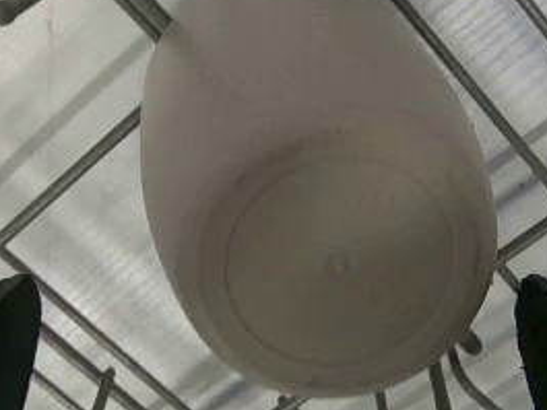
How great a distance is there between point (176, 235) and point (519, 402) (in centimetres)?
22.9

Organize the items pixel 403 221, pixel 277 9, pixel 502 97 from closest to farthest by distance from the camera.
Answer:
pixel 403 221 → pixel 277 9 → pixel 502 97

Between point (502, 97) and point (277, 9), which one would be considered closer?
point (277, 9)

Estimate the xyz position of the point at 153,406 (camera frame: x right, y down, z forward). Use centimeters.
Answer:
(-4.7, 8.0, 32.3)

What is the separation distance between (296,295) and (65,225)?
0.175 meters

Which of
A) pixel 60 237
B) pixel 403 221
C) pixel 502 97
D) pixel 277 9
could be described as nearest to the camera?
pixel 403 221

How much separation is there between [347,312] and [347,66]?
0.135 feet

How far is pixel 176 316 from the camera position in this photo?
11.95 inches

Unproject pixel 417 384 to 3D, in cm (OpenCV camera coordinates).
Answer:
(5.6, 6.9, 31.5)

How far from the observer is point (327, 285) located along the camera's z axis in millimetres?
131

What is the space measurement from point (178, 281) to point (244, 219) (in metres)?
0.016

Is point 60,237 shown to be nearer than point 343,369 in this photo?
No

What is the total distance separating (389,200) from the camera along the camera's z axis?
125 mm

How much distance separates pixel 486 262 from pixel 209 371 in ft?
0.647

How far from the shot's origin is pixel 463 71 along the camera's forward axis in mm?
249

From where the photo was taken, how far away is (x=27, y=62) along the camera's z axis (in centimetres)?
26.3

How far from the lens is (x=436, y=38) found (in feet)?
0.804

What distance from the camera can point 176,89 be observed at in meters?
0.162

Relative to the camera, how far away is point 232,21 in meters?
0.172

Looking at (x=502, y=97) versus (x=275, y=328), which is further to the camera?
(x=502, y=97)

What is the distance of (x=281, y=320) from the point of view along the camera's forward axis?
133mm

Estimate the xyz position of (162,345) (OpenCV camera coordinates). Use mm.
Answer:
(-42, 53, 309)

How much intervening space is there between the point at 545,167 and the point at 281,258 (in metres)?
0.153
